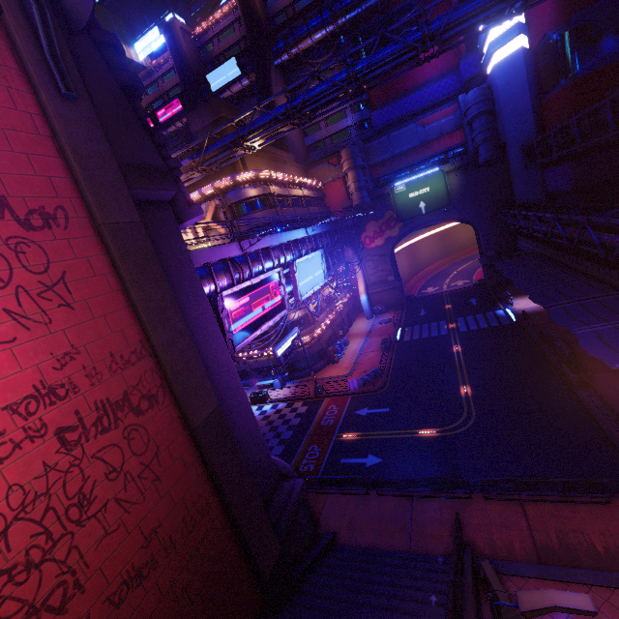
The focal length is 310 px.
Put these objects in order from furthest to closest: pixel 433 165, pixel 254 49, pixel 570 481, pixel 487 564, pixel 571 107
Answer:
pixel 254 49 → pixel 433 165 → pixel 571 107 → pixel 570 481 → pixel 487 564

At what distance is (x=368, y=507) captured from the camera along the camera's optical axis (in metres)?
16.9

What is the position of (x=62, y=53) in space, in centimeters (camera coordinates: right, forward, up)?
(-642, 804, 664)

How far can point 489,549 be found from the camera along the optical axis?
43.0 ft

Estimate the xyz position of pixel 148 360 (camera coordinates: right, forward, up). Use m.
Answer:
(-4.54, 8.73, -1.43)

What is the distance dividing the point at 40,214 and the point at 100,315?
8.54 ft

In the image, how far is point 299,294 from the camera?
912 inches

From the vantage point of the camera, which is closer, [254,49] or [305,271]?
[305,271]

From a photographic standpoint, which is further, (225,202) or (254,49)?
(254,49)

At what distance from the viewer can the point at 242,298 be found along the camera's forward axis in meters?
16.3

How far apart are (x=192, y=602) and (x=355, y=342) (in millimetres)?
34749

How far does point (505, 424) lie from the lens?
778 inches

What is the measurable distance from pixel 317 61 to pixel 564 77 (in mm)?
35577

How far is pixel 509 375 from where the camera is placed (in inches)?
961

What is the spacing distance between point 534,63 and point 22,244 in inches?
1946

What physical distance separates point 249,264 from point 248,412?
8.71 meters

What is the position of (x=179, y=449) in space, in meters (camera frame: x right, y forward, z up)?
(-3.79, 9.02, -4.07)

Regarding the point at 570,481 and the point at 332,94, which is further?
the point at 332,94

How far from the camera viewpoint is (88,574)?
21.2 ft

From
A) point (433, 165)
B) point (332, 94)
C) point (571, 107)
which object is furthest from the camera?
point (433, 165)

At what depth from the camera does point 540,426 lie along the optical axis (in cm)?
1873

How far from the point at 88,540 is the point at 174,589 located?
300cm

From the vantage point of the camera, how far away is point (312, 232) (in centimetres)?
2852
